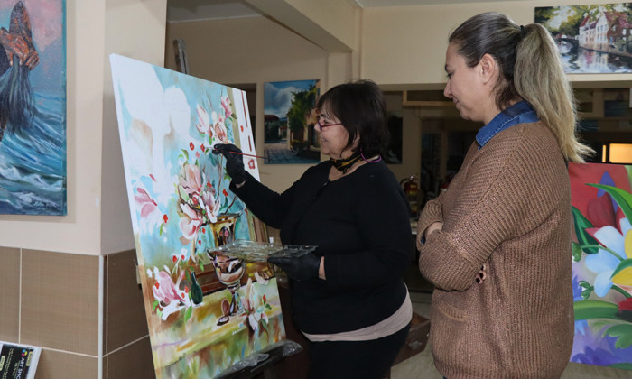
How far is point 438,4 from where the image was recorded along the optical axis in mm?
4254

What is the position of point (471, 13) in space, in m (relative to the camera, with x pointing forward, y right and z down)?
(4.27, 1.22, -1.38)

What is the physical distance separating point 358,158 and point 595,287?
1.29m

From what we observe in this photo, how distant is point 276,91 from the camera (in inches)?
181

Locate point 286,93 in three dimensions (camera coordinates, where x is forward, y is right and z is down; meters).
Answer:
(4.58, -0.25, -0.81)

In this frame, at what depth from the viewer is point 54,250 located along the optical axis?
5.42 feet

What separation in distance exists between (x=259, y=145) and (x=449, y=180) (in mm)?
3145

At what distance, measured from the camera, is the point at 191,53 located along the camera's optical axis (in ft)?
15.8

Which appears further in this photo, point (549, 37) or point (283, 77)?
point (283, 77)

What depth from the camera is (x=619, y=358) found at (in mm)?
2242

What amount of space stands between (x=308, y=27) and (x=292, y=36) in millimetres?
939

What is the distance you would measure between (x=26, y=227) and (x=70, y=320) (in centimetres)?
33

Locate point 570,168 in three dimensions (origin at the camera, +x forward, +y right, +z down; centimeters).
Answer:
(234, 109, -9)

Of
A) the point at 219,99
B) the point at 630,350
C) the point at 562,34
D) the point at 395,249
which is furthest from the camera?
the point at 562,34

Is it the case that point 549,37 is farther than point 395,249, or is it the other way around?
point 395,249

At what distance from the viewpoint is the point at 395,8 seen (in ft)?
14.5

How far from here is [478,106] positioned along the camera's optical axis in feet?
3.54

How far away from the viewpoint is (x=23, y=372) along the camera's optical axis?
1619mm

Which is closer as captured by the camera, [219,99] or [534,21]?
[219,99]

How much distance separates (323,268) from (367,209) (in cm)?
21

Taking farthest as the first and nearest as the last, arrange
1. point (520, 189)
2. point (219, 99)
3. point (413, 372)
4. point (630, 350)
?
1. point (413, 372)
2. point (630, 350)
3. point (219, 99)
4. point (520, 189)

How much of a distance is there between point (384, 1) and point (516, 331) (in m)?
3.70

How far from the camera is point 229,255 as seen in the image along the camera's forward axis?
161cm
